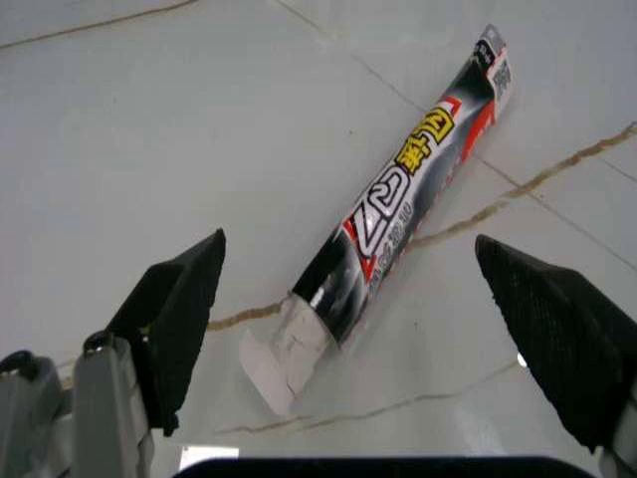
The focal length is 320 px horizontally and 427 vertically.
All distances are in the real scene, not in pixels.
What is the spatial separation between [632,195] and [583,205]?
25mm

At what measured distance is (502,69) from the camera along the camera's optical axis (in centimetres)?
19.3

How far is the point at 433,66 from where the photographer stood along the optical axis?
0.229 meters

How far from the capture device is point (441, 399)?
0.461ft

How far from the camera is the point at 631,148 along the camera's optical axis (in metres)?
0.179

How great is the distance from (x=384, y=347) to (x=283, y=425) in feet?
0.178

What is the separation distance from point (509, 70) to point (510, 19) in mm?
66

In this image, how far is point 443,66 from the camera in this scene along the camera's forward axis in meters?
0.227

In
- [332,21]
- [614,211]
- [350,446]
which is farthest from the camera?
[332,21]

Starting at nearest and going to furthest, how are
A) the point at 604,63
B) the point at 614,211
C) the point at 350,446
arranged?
1. the point at 350,446
2. the point at 614,211
3. the point at 604,63

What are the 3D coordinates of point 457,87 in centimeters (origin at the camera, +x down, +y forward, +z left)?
(-6.6, 18.4, -8.1)

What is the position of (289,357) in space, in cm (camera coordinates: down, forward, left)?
(4.0, 14.6, 1.2)

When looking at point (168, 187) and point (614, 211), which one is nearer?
point (614, 211)

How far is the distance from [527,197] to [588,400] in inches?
4.69

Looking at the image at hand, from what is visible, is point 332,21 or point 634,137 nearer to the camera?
point 634,137

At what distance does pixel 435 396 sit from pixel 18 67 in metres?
0.425

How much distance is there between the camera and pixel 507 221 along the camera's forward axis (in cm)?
17.1

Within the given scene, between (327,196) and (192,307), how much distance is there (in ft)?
0.372

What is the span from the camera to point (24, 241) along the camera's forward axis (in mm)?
215

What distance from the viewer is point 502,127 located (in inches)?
7.78

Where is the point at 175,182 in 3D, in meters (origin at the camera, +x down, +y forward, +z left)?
(-0.029, 0.217, 0.095)

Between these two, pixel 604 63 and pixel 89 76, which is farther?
pixel 89 76

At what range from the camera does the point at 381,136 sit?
20.8 centimetres
